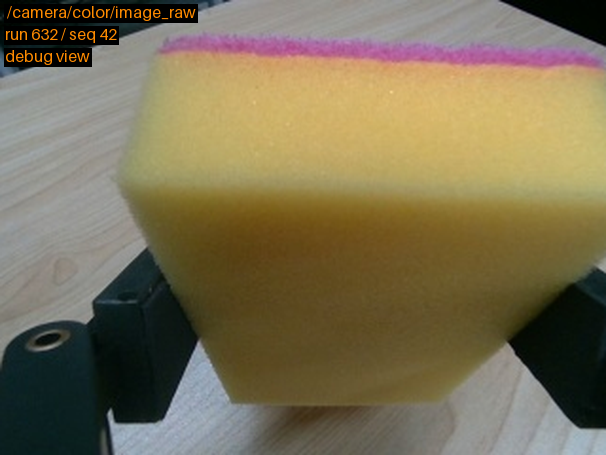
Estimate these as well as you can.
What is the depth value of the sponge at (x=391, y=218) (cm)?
4.8
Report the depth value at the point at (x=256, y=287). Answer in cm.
6.3
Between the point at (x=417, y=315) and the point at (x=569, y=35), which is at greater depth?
point at (x=569, y=35)
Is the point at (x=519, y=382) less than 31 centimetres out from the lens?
Yes.
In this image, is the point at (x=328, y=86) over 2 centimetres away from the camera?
Yes.
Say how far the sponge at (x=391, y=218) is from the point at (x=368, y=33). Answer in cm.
33.1
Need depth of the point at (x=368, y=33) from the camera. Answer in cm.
33.6
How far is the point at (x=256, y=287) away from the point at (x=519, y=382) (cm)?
15.5
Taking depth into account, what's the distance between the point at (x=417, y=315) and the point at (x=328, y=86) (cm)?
4.2
